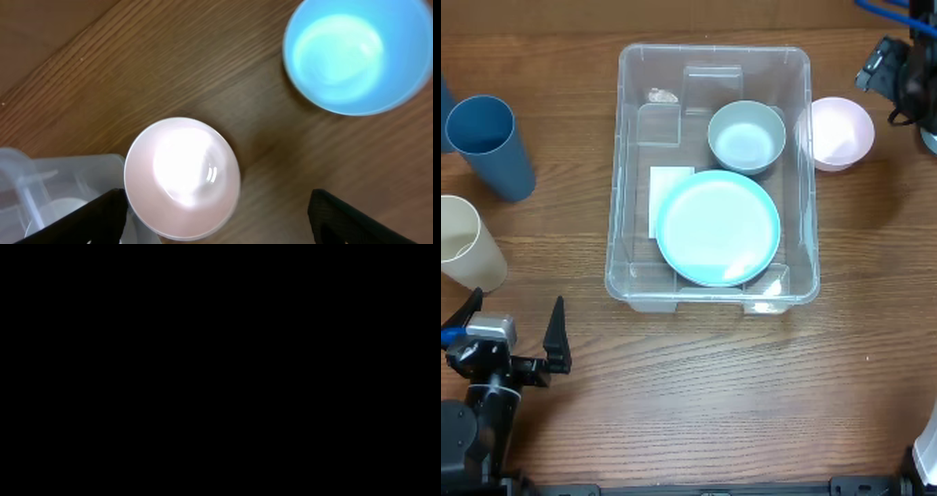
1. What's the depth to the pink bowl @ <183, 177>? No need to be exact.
256 mm.
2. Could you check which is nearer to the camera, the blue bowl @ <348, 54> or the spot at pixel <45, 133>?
The blue bowl @ <348, 54>.
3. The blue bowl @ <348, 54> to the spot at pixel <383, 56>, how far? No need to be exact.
31 mm.
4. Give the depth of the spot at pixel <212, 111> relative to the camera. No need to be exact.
256 mm.
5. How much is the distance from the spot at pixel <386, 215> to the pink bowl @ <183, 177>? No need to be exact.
217 mm.
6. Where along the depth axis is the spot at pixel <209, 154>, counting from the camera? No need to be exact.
252 mm.
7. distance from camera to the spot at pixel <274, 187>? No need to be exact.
243 mm.
